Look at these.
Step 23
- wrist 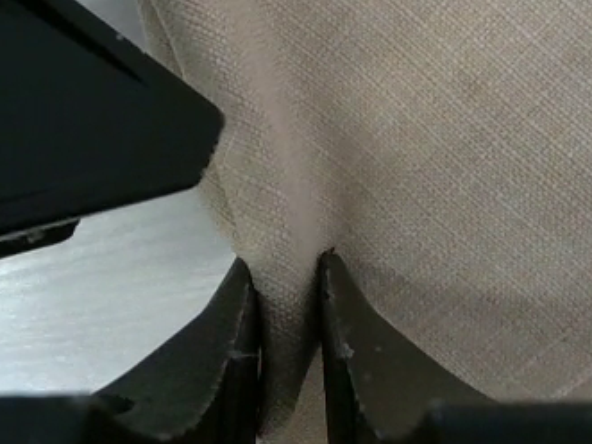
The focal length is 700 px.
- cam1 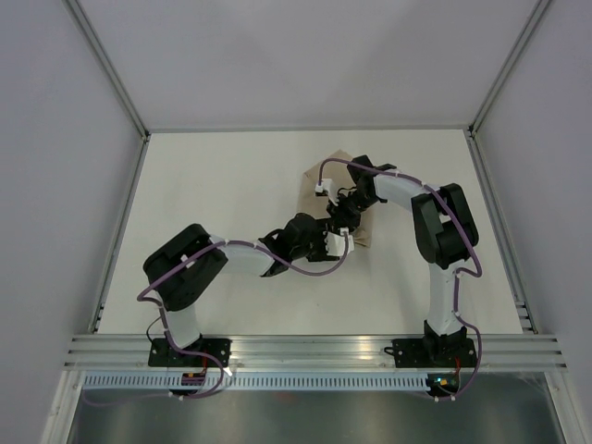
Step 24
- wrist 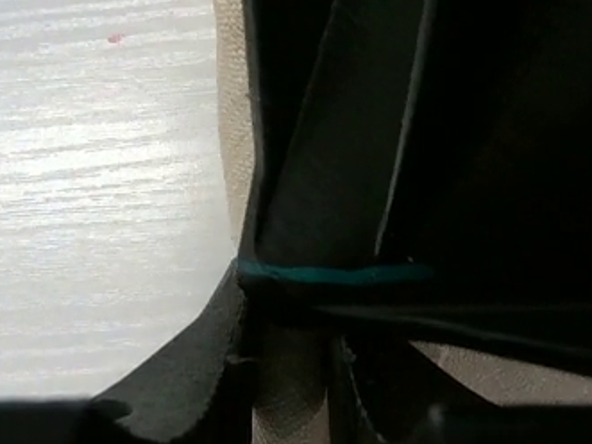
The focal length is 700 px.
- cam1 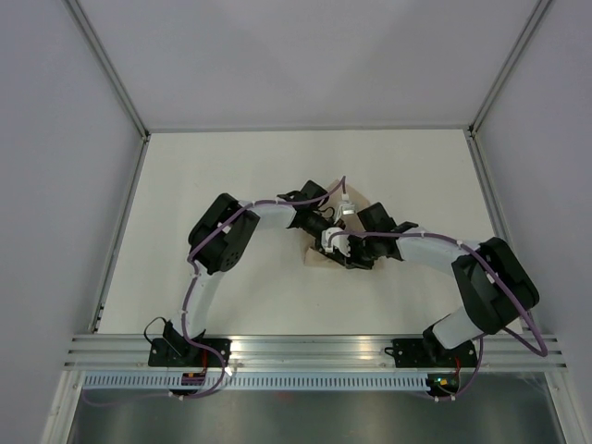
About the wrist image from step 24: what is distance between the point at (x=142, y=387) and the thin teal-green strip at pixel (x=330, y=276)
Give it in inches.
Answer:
1.1 inches
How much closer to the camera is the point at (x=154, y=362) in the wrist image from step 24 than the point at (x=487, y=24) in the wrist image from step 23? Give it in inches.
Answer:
0.8 inches
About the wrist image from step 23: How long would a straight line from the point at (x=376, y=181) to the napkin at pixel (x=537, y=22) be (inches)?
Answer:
1.6 inches
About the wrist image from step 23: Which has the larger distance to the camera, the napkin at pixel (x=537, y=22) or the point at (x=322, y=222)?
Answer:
the point at (x=322, y=222)
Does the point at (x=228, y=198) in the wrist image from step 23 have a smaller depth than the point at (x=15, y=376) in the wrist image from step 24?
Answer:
yes
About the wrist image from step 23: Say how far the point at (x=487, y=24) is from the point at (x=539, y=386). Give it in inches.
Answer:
2.8 inches
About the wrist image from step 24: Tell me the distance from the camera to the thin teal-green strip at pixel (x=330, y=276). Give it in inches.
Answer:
3.8 inches
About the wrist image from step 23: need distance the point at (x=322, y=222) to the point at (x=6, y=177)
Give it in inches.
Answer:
2.8 inches
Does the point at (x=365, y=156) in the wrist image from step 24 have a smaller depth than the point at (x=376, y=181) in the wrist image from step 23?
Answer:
yes
